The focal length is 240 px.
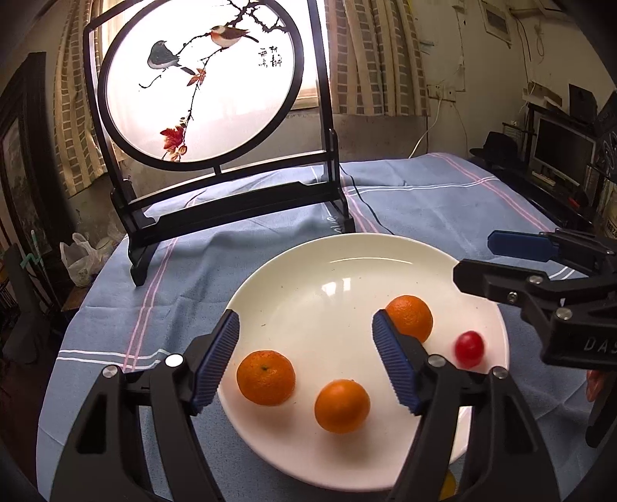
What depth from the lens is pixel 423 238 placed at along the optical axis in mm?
309

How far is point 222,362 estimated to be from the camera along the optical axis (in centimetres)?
9.1

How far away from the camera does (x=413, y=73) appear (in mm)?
651

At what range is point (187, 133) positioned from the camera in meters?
0.266

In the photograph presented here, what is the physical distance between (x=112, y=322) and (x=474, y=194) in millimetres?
672

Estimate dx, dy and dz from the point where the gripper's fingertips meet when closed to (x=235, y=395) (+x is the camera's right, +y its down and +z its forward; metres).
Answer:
(-0.051, 0.070, 0.017)

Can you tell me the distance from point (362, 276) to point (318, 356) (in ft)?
0.346

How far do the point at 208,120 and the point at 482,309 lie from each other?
0.388 m

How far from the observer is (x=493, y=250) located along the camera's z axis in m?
0.137

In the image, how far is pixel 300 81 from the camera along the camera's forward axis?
26.6cm

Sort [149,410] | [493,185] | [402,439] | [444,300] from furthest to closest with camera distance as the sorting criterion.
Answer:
[493,185]
[444,300]
[149,410]
[402,439]

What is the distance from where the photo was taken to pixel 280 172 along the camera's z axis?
0.538 m

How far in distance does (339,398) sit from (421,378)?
7.2 cm

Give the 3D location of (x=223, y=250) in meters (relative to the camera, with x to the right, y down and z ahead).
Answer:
(-0.119, -0.005, 0.332)

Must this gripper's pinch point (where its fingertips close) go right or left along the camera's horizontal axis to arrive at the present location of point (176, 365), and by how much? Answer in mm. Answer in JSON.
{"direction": "left", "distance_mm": 46}

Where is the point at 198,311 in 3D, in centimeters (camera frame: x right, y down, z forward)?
(-12.3, 6.7, 24.8)

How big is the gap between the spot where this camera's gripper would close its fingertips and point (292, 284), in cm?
12.3

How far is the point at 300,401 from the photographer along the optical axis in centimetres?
15.8

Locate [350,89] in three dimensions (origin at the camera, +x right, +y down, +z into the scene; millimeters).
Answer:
(169, -611, 720)

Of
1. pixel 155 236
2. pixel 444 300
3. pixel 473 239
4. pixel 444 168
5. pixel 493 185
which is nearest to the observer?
pixel 444 300

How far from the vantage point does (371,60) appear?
0.612 metres

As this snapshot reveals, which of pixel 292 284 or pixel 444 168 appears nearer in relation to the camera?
pixel 292 284

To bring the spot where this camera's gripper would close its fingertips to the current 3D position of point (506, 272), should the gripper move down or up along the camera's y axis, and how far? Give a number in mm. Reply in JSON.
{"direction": "up", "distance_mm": 26}

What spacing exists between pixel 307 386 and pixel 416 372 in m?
0.124

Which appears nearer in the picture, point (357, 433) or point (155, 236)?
point (357, 433)

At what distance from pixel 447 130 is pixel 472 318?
1.154m

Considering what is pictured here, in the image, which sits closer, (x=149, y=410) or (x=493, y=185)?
(x=149, y=410)
